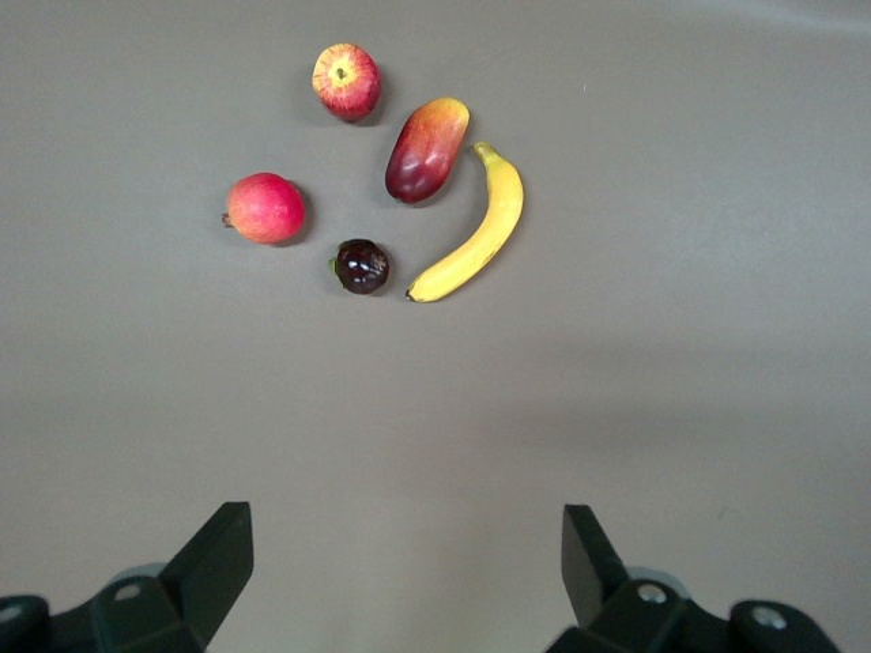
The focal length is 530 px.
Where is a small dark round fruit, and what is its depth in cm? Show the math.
Position in the image: (361, 265)
Opposite edges: (344, 241), (376, 287)
Size in the image = sqrt((376 - 344)^2 + (287 - 241)^2) = 56 px
True size: about 6.1 cm
Depth = focal length * true size / size in the image = 530 * 6.1 / 56 = 57.7 cm
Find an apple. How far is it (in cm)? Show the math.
Position in the image: (346, 78)
Opposite edges: (320, 100), (375, 63)
Size in the image = sqrt((375 - 320)^2 + (100 - 63)^2) = 66 px
True size: about 6.9 cm
Depth = focal length * true size / size in the image = 530 * 6.9 / 66 = 55.4 cm
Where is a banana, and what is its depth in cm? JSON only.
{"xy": [440, 279], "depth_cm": 57.8}
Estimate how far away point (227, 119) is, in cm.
60.1
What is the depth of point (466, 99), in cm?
59.3
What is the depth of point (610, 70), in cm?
58.4
